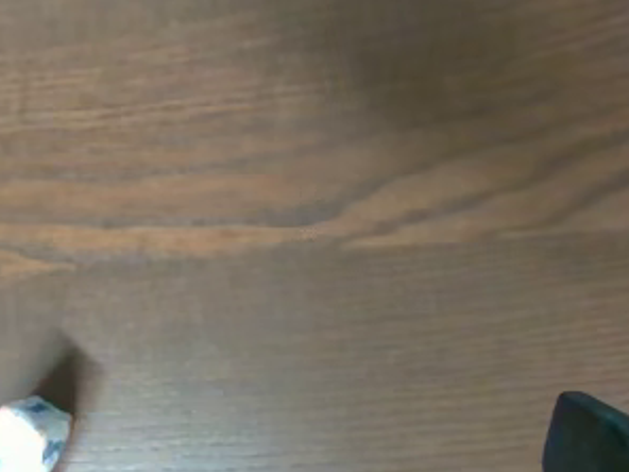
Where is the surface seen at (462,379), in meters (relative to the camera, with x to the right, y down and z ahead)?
(0.068, 0.068, 0.350)

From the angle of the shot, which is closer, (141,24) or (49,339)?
(49,339)

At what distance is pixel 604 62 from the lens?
0.379 meters

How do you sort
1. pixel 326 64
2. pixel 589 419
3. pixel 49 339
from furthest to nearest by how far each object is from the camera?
pixel 326 64 → pixel 49 339 → pixel 589 419

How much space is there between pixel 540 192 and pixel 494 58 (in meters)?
0.074

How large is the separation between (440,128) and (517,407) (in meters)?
0.140

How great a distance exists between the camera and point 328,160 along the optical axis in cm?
36.5

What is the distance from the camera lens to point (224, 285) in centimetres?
35.2

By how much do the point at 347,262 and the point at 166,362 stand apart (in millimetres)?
104

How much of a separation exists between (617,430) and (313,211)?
0.275 meters

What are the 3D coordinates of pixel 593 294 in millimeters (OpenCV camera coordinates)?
(130, 27, 359)

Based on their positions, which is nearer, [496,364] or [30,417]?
[30,417]

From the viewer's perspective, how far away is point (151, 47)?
1.222ft

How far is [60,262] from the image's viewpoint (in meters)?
0.351

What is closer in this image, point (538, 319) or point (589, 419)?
point (589, 419)

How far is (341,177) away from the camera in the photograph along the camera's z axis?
0.364m

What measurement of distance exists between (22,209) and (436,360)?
0.747 feet

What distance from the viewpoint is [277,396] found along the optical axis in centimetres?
34.5

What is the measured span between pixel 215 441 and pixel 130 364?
2.24 inches

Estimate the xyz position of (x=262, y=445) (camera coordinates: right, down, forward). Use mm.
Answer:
(-27, 102, 341)

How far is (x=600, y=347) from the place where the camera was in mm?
355

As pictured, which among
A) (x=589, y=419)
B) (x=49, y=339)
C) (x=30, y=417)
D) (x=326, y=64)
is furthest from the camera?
(x=326, y=64)

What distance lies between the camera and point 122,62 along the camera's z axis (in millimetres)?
371
